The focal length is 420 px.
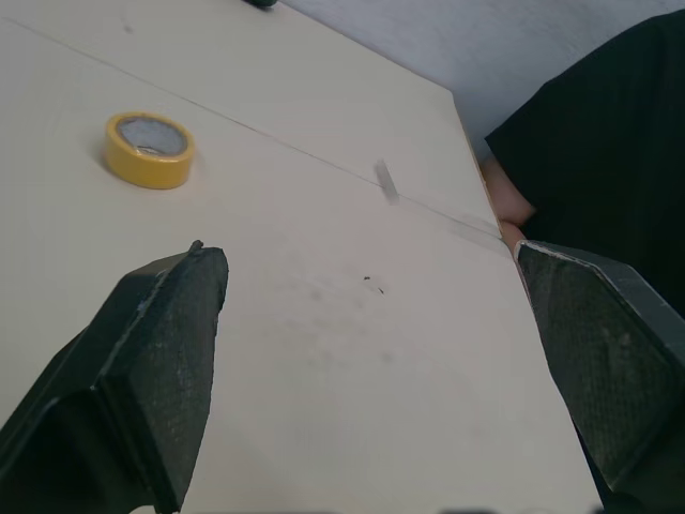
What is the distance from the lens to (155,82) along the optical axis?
312 mm

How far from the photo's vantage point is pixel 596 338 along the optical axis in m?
0.070

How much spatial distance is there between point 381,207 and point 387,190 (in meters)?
0.031

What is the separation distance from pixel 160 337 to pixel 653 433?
0.072 m

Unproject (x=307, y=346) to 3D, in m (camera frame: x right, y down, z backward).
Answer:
(-0.016, 0.039, -0.200)

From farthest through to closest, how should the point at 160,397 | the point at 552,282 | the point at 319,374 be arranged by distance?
1. the point at 319,374
2. the point at 552,282
3. the point at 160,397

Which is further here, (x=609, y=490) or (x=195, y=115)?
(x=195, y=115)

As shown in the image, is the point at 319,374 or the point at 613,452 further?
the point at 319,374

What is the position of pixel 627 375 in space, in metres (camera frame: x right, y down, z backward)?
(0.043, 0.017, -0.063)

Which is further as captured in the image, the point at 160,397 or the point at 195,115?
the point at 195,115

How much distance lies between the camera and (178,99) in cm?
31.1

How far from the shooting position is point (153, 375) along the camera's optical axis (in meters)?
0.060

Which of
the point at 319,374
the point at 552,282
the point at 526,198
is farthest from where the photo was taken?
the point at 526,198

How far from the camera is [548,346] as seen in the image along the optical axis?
3.43 inches

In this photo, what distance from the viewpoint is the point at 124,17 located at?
0.359m

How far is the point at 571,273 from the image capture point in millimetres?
78

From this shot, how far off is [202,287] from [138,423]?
3.0 cm

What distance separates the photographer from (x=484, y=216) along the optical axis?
42.2 centimetres

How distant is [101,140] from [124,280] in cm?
22.1

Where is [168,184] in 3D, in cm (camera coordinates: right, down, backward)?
(-9.9, -4.5, -23.9)

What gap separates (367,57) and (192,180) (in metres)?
0.479

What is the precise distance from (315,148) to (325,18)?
38.9 centimetres

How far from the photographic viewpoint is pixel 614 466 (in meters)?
0.066
